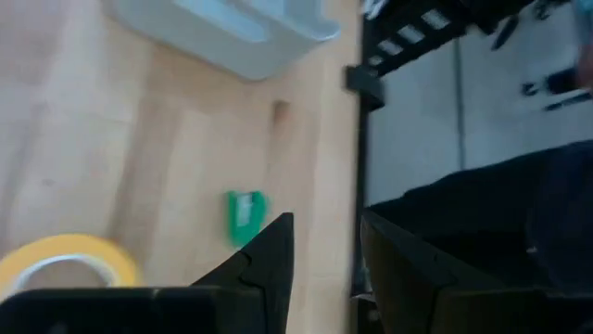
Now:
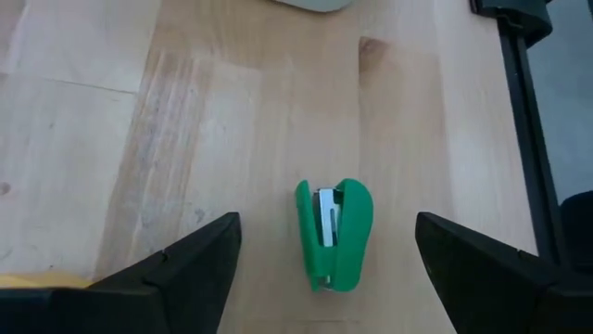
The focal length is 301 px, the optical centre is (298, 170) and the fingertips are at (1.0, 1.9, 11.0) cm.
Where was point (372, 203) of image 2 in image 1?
[266, 205]
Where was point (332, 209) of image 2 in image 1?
[245, 208]
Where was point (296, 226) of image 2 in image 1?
[226, 216]
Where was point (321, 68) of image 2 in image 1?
[248, 118]
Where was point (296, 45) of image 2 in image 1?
[235, 101]
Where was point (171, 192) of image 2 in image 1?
[154, 190]
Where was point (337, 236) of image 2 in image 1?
[246, 222]
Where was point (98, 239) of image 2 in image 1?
[110, 215]
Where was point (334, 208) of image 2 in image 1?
[246, 207]
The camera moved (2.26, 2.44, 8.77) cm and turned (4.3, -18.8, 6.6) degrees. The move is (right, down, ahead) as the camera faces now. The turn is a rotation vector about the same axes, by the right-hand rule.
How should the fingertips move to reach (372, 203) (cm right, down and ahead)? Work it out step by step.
Match in image 1: (266, 205)
Lens distortion: small
With the camera's turn undone = (266, 205) rotated by (-4.3, 18.8, -6.6) degrees = (372, 227)
Disparity in y = 227 - 203 = 24 px
Pixels from centre = 227 - 170 = 57 px
Depth = (focal length * move down - pixels from centre * move ahead) / disparity = (301 * 2.44 - 57 * 8.77) / 24 = (734.44 - 499.89) / 24 = 234.55 / 24 = 9.8 cm
Right of the camera = (x - centre x) * depth / focal length = (372 - 298) * 9.8 / 301 = 2.4 cm
Down from the camera = (y - centre y) * depth / focal length = (203 - 170) * 9.8 / 301 = 1.1 cm
From the fingertips = (right, down, depth) - fingertips = (2.4, 1.1, 9.8) - (1.0, 1.9, 11.0) = (1.4, -0.8, -1.2) cm
Between the fingers? maybe
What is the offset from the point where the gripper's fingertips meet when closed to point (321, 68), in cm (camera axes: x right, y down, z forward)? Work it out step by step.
Match in image 1: (248, 118)
Lens distortion: small
With the camera's turn undone = (248, 118) rotated by (-4.3, 18.8, -6.6) degrees = (343, 142)
Disparity in y = 142 - 68 = 74 px
Pixels from centre = 142 - 170 = -28 px
Depth = (focal length * move down - pixels from centre * move ahead) / disparity = (301 * 2.44 - (-28) * 8.77) / 74 = (734.44 - (-245.56)) / 74 = 980 / 74 = 13.2 cm
Right of the camera = (x - centre x) * depth / focal length = (321 - 298) * 13.2 / 301 = 1.0 cm
Down from the camera = (y - centre y) * depth / focal length = (68 - 170) * 13.2 / 301 = -4.5 cm
From the fingertips = (right, down, depth) - fingertips = (1.0, -4.5, 13.2) - (1.0, 1.9, 11.0) = (0.0, -6.4, 2.2) cm
Between the fingers? no
